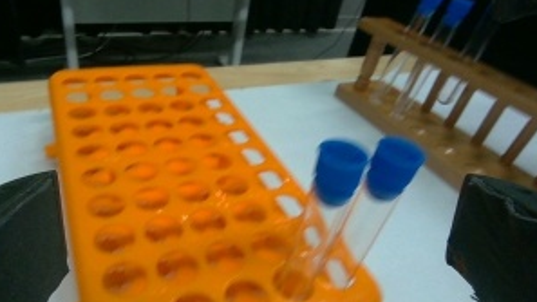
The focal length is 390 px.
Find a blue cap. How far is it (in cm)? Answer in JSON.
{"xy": [398, 158], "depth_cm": 13.3}
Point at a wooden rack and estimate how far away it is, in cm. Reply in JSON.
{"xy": [460, 156], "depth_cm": 33.7}
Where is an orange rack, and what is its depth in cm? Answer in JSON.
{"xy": [183, 194], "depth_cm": 21.1}
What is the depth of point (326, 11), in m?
2.570
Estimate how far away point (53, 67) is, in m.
1.778
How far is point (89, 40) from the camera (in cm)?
201.5
